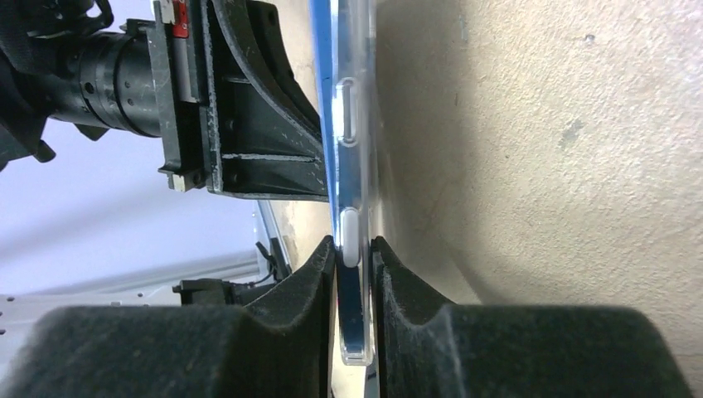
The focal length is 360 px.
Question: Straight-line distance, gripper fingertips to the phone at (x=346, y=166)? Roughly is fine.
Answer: approximately 5 centimeters

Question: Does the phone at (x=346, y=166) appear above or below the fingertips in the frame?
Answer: above

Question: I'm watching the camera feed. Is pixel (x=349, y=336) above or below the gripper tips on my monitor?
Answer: below

